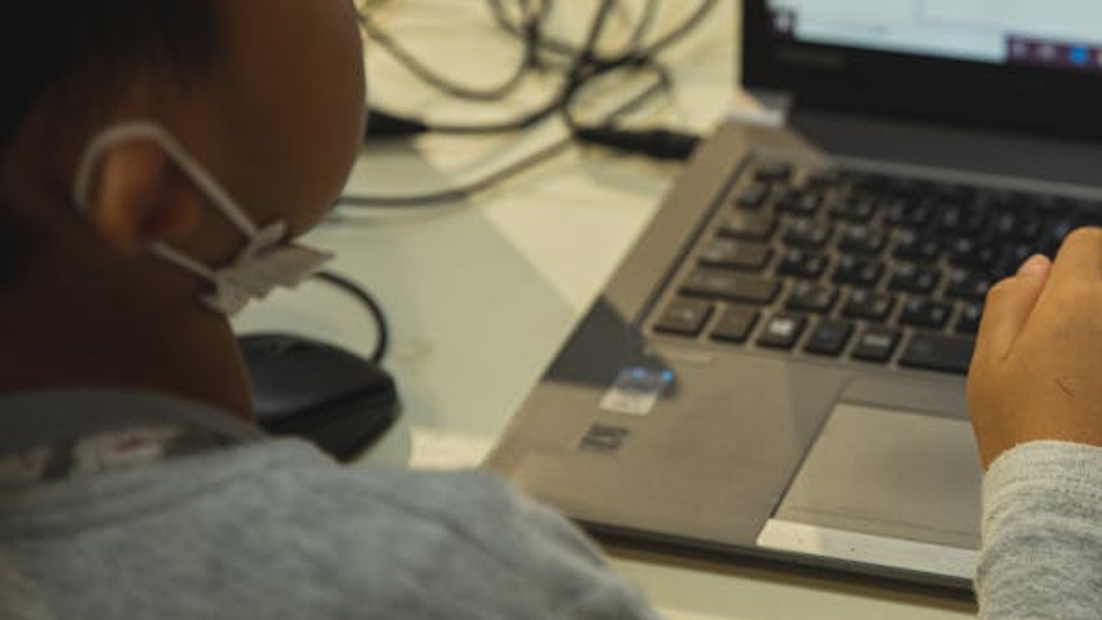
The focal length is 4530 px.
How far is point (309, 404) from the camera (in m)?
1.42
